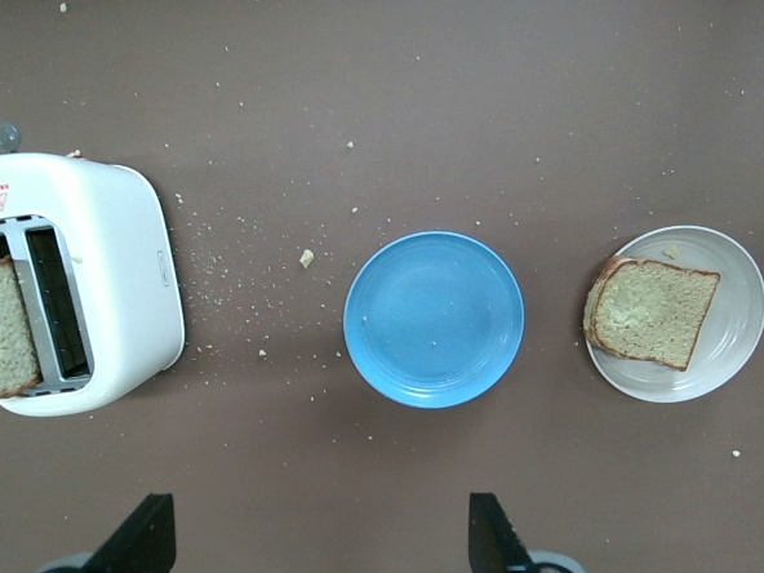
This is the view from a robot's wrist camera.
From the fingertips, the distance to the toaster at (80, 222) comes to 346 mm.
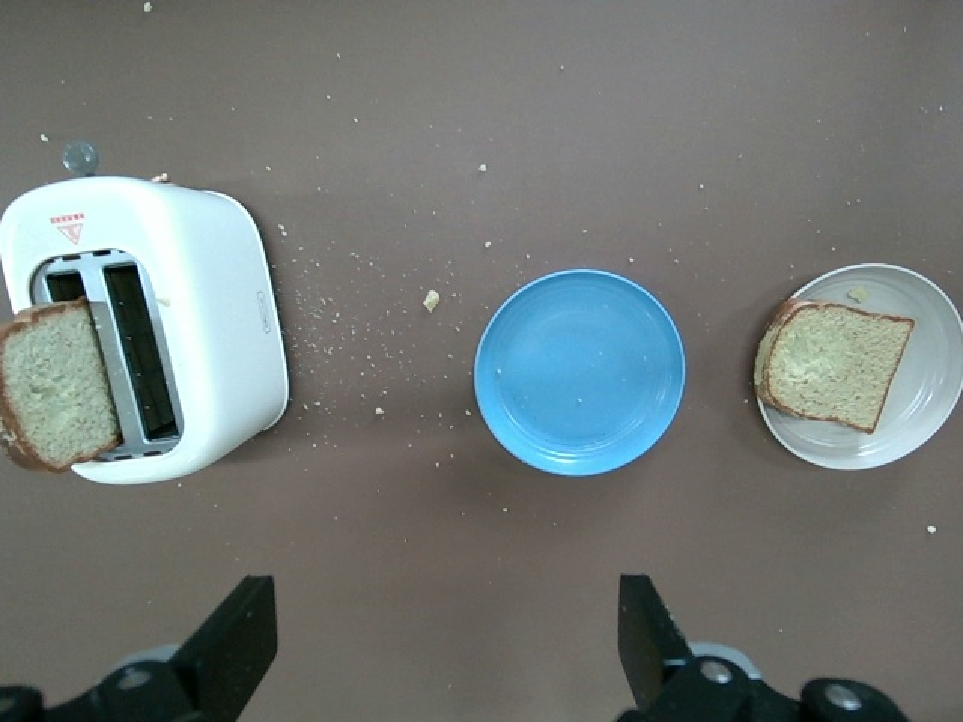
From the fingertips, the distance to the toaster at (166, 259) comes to 344 mm.
